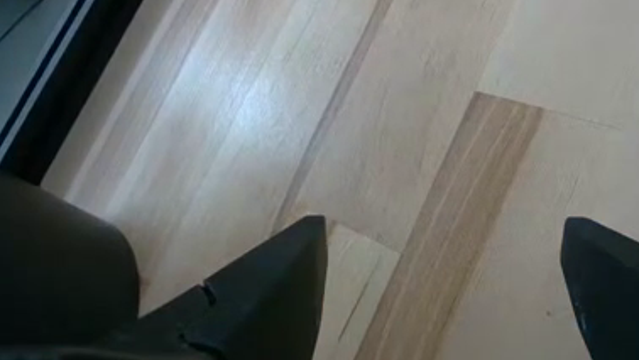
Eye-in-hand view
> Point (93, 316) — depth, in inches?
8 in
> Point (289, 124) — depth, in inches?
8 in
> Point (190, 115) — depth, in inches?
9 in
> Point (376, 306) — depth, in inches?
6 in
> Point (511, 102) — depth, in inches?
6 in
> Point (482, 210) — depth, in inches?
6 in
